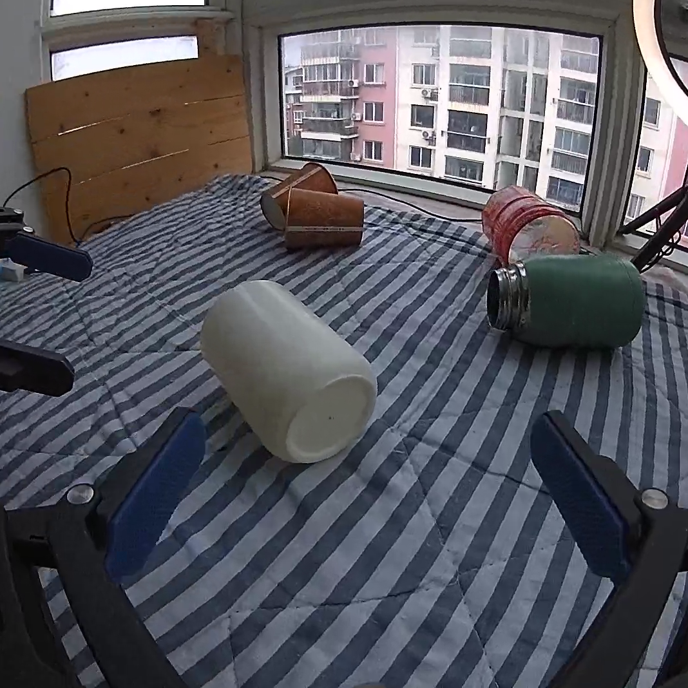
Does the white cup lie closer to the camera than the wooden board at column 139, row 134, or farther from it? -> Closer.
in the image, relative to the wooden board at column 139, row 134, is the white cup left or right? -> Right.
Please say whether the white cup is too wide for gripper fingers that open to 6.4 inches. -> No.
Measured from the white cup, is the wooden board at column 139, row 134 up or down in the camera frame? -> Up.
